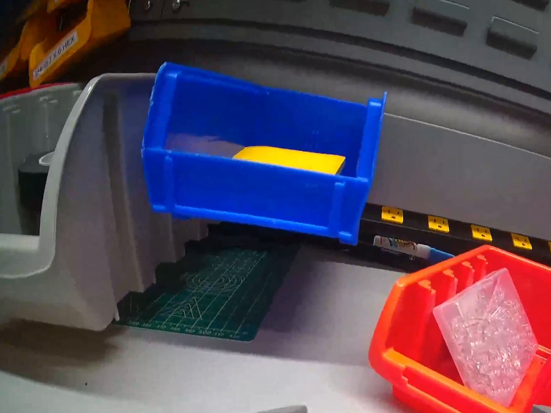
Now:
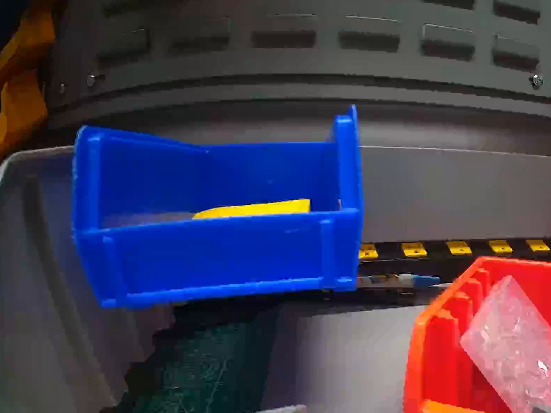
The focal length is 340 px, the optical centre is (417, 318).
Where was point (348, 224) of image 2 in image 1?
[357, 190]
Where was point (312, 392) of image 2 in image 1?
[306, 323]
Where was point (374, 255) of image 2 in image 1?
[400, 220]
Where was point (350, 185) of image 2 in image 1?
[367, 159]
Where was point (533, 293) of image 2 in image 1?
[522, 290]
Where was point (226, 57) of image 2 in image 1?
[303, 10]
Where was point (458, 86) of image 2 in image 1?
[513, 81]
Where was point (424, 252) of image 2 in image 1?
[447, 229]
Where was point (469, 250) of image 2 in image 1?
[490, 238]
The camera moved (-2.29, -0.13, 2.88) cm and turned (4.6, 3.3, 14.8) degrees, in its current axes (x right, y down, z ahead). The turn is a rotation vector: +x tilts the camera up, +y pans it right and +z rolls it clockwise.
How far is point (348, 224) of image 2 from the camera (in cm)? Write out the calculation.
Match in image 1: (357, 190)
Lens distortion: small
Corrected for the turn = (357, 190) rotated by (-4.6, -3.3, -14.8) degrees = (311, 240)
Disparity in x = 311 - 348 = -37 px
Pixels from centre = 311 - 417 = -106 px
Depth = (focal length · move right - pixels from centre · move ahead) / disparity = (340 · (-2.29) - (-106) · 2.88) / (-37) = (-778.6 - (-305.28)) / (-37) = -473.32 / (-37) = 12.8 cm
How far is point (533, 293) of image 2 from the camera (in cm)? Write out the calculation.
Match in image 1: (522, 290)
Lens distortion: small
Corrected for the turn = (522, 290) rotated by (-4.6, -3.3, -14.8) degrees = (494, 294)
Disparity in x = 494 - 533 = -39 px
Pixels from centre = 494 - 417 = 77 px
Depth = (focal length · move right - pixels from centre · move ahead) / disparity = (340 · (-2.29) - 77 · 2.88) / (-39) = (-778.6 - 221.76) / (-39) = -1000.36 / (-39) = 25.7 cm
